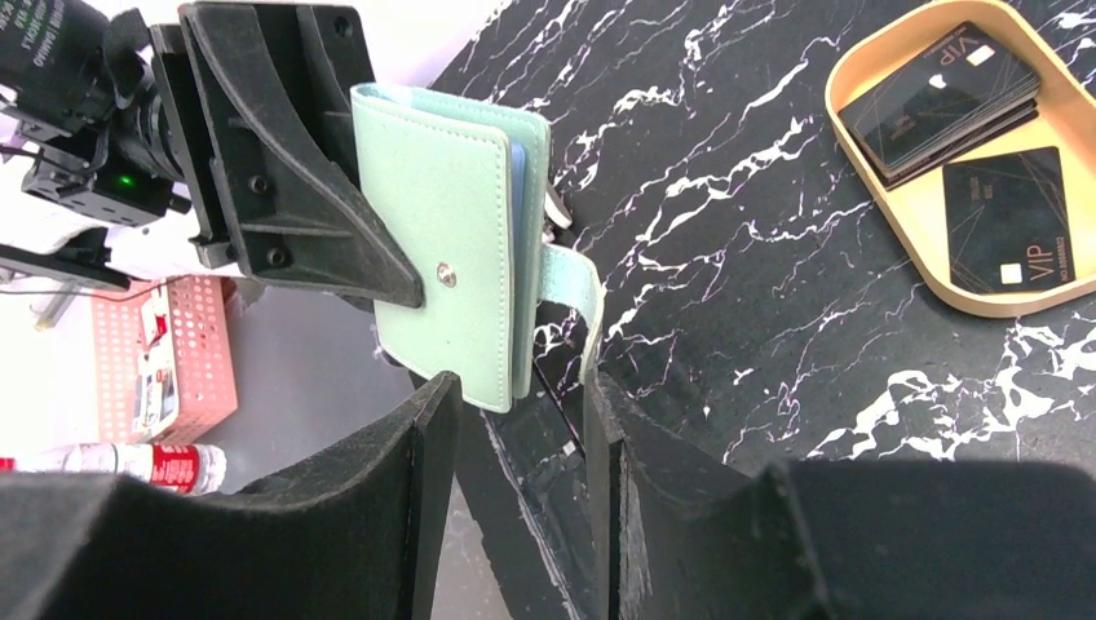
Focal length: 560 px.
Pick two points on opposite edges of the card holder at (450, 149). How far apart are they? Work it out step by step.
Real span ≈ 10.7 cm
Edge pixels: (466, 100), (501, 412)
Span in the image = sqrt((501 - 466)^2 + (412 - 100)^2) = 314 px
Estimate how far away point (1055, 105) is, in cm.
31.1
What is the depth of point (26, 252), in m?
0.439
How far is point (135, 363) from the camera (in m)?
0.852
